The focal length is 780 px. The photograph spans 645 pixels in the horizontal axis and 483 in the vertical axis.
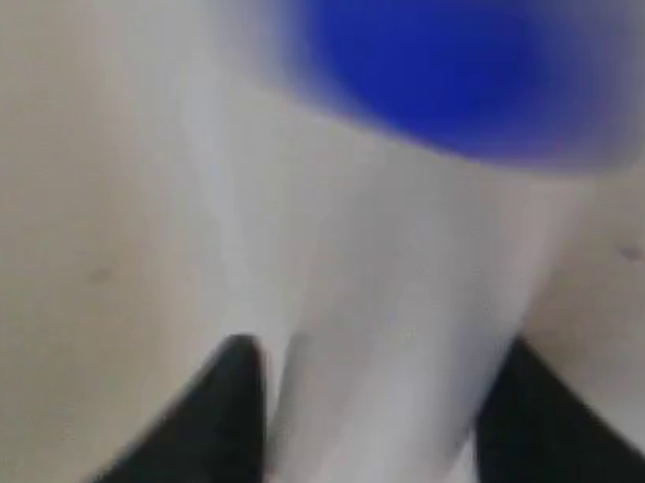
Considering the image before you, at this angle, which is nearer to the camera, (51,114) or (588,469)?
(588,469)

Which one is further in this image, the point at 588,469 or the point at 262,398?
the point at 262,398

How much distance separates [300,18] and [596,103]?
39 mm

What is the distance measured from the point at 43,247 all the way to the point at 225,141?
0.044 meters

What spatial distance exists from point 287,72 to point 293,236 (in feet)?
0.091

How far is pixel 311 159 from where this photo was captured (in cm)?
11.3

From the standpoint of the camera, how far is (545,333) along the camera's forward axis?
0.375 feet

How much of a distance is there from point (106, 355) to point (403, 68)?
0.284 feet

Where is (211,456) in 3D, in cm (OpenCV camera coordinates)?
(-1.2, 2.3, 8.9)

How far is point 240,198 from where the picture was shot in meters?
0.122

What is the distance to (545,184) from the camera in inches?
3.93

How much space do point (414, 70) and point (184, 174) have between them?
0.043 m

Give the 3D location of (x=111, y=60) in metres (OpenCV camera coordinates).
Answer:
(-0.031, -0.026, 0.115)

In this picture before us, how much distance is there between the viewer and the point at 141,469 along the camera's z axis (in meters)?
0.083

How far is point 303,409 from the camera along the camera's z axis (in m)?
0.140

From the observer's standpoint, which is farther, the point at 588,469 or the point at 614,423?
the point at 614,423

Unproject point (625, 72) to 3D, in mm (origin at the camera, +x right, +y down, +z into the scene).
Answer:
(35, -20, 88)

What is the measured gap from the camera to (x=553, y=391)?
98 millimetres

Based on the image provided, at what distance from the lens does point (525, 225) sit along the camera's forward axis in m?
0.105

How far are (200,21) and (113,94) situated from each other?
0.021 meters

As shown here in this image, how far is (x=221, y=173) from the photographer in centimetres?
12.0
